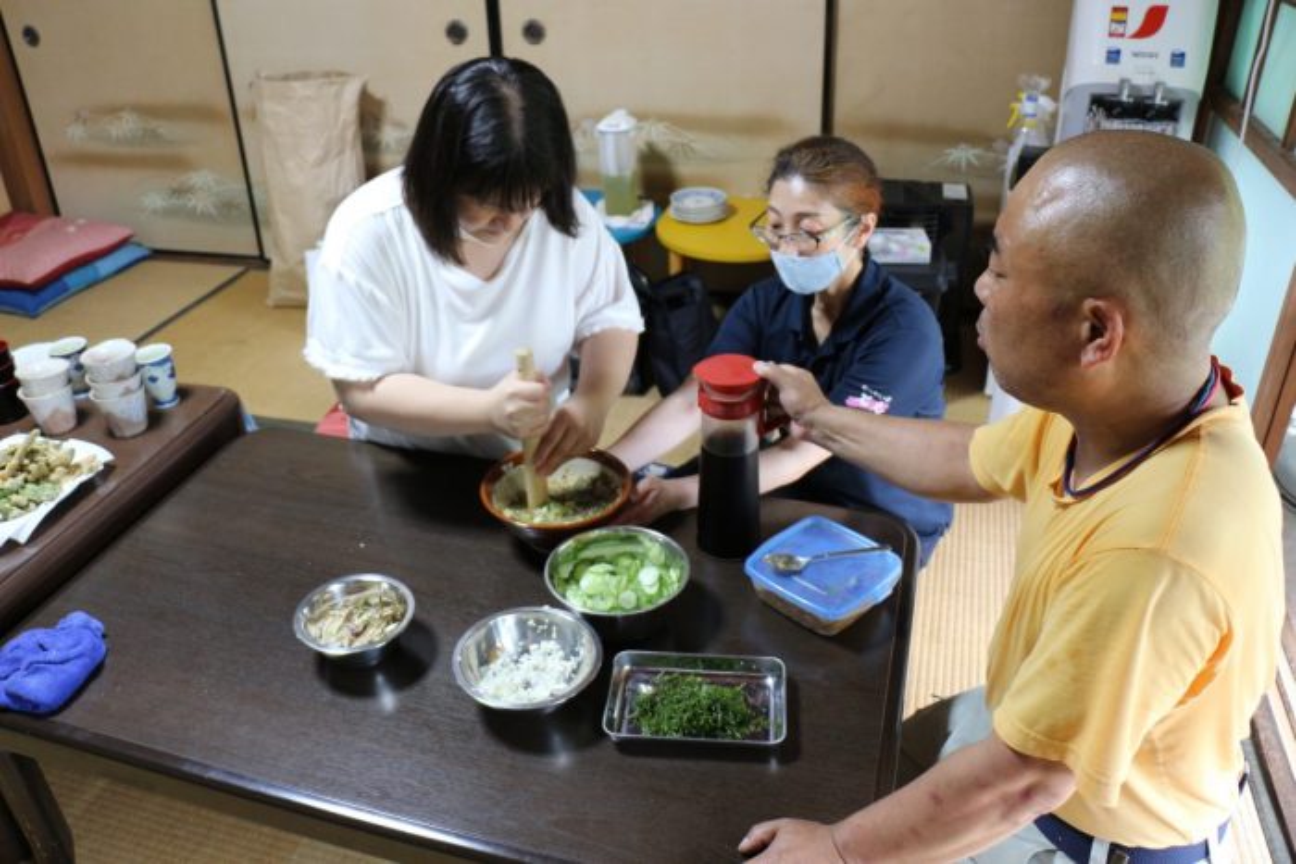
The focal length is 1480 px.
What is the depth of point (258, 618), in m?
1.936
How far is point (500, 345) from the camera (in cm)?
230.6
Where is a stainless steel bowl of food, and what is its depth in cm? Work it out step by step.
Location: (526, 659)
Opposite edges: (450, 666), (602, 650)
Apparent size = √((602 - 450)² + (666 - 650)²) = 153 px
Physical size ≈ 19.0 cm
Depth = focal length × physical size / apparent size = 1480 × 19.0 / 153 = 183.8 cm
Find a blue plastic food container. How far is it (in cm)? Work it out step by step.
Location: (824, 580)
Opposite edges: (745, 568), (897, 581)
Apparent size = √((897 - 745)² + (581 - 568)²) = 153 px
Physical size ≈ 19.7 cm
Depth = focal length × physical size / apparent size = 1480 × 19.7 / 153 = 190.6 cm
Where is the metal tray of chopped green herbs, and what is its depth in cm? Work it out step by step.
Location: (697, 698)
Opposite edges: (608, 696), (785, 702)
Apparent size = √((785 - 608)² + (702 - 696)²) = 177 px
Physical size ≈ 21.3 cm
Depth = focal length × physical size / apparent size = 1480 × 21.3 / 177 = 178.1 cm
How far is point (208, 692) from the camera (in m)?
1.824
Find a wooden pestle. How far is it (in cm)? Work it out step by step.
Location: (528, 444)
Opposite edges: (523, 348), (535, 507)
Apparent size = √((535 - 523)² + (507 - 348)²) = 159 px
Physical size ≈ 22.4 cm
Depth = focal length × physical size / apparent size = 1480 × 22.4 / 159 = 208.5 cm
